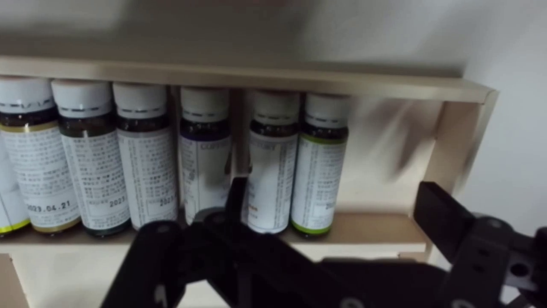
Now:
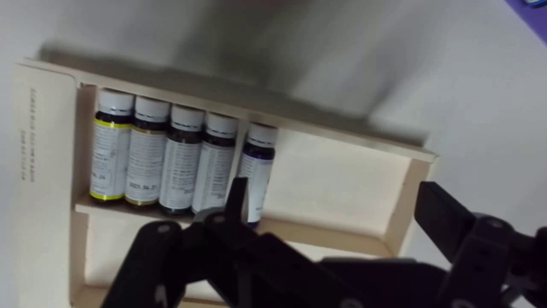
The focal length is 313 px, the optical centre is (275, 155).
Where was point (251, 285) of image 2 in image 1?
on the gripper
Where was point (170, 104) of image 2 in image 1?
[46, 78]
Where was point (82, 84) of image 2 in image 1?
out of view
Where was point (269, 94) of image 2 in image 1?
[209, 35]
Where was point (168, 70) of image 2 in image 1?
[35, 22]
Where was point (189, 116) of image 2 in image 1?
[80, 94]
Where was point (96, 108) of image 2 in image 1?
out of view
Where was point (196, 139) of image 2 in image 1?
[106, 126]
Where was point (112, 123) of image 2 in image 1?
out of view
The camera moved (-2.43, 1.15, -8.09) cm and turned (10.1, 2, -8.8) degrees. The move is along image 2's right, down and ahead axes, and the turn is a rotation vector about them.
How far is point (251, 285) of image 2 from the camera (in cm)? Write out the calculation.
Match in image 1: it moves with the camera, so can't triangulate
Estimated depth ≈ 9.8 cm
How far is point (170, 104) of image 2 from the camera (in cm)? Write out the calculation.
Match in image 1: (46, 78)
Lens distortion: small
With the camera's turn undone = (46, 78) rotated by (-10.1, -2, 8.8) degrees = (48, 99)
Parallax in x = 48 - 170 = -122 px
Pixels from centre = 48 - 275 = -227 px
Depth = (focal length × move right - pixels from centre × move ahead) / parallax = (313 × (-2.43) - (-227) × (-8.09)) / (-122) = (-760.59 - 1836.43) / (-122) = -2597.02 / (-122) = 21.3 cm
